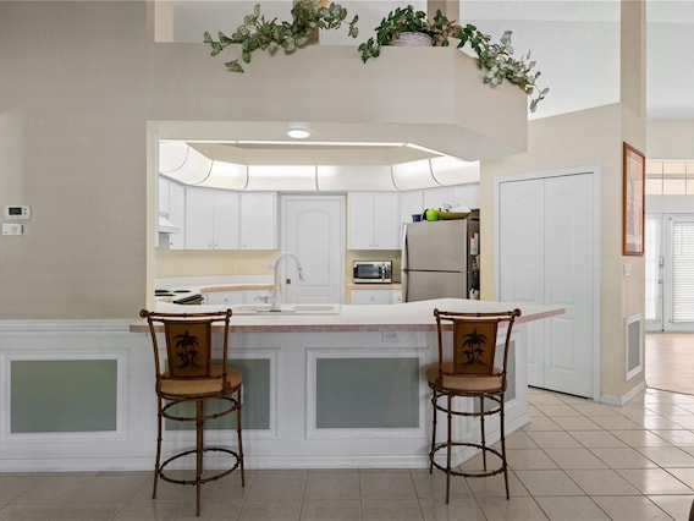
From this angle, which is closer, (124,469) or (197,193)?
(124,469)

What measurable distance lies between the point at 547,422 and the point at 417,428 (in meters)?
1.36

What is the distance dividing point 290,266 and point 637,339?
13.3ft

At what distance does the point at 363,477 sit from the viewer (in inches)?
110

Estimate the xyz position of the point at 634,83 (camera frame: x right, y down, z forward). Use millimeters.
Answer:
(2614, -1604, 4357)

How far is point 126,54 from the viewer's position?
9.50 ft

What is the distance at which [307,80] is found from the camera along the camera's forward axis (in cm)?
288

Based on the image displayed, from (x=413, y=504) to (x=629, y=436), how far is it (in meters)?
1.92

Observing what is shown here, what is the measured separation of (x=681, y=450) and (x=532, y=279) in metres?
1.86

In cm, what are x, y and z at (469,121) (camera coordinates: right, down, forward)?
(76, -86, 299)

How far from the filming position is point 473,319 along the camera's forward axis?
2449mm

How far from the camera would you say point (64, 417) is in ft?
9.61

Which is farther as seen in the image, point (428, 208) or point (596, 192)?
point (428, 208)

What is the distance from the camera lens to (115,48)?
9.50ft

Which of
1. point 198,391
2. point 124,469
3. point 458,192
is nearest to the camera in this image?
point 198,391

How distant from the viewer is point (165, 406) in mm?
2665

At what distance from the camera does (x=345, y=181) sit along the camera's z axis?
242 inches

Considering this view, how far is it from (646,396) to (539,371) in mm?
949

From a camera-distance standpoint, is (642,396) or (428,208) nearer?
(642,396)

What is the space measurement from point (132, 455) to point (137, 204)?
1.49 metres

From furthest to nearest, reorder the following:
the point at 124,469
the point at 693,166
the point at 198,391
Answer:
the point at 693,166, the point at 124,469, the point at 198,391

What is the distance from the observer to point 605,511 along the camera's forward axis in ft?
7.87

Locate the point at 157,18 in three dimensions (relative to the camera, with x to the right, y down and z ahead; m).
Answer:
(-1.16, -1.47, 3.00)
